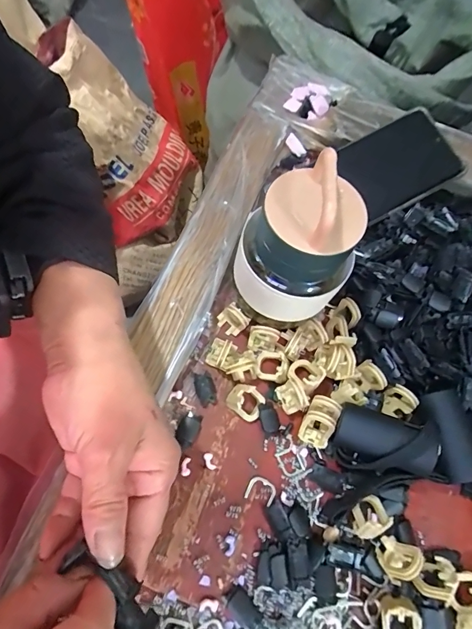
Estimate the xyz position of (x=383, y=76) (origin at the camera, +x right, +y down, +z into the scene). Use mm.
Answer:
(156, -253, 408)

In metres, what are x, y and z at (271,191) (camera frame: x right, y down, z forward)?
(0.021, -0.071, 0.222)

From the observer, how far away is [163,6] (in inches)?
26.15

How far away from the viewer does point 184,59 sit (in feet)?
2.437

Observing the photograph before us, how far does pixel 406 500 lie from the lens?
26.1 cm

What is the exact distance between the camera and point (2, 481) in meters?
0.287

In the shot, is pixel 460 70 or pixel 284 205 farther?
pixel 460 70

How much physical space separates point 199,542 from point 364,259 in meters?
0.241

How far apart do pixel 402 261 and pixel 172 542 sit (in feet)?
0.872

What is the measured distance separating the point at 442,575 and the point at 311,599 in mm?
84

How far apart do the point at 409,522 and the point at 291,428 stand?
0.327 ft

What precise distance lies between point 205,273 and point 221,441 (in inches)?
5.03

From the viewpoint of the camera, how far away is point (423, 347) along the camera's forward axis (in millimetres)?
286

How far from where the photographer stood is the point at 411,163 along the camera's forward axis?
1.072 feet

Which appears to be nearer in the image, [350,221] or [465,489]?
[350,221]

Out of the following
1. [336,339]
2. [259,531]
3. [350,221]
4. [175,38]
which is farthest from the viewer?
[175,38]

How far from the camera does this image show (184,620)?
22.7 cm

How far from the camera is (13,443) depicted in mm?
287

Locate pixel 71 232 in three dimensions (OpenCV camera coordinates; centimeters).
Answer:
(-9.3, -4.6, 21.8)

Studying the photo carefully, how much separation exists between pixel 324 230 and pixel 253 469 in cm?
16.9

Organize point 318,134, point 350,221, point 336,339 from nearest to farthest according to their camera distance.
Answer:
point 350,221 < point 336,339 < point 318,134

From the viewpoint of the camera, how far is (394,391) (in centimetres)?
28.2

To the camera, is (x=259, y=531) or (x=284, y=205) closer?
(x=284, y=205)
